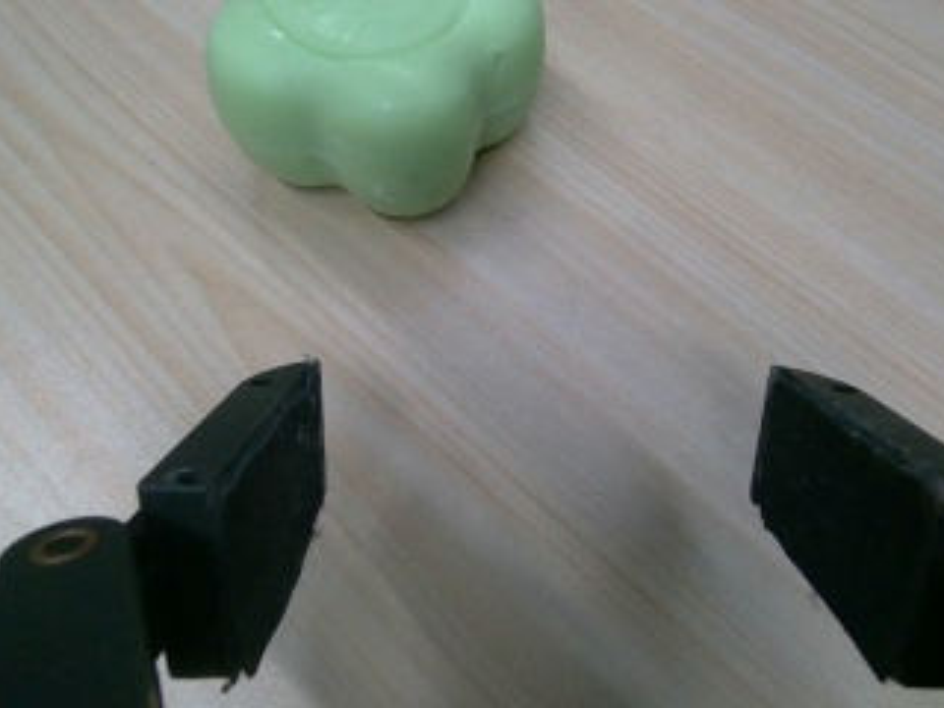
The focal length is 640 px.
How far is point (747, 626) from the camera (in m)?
0.115
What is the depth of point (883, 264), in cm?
14.0
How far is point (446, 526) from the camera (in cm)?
11.9
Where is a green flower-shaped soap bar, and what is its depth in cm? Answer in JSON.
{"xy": [367, 89], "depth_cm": 11.0}
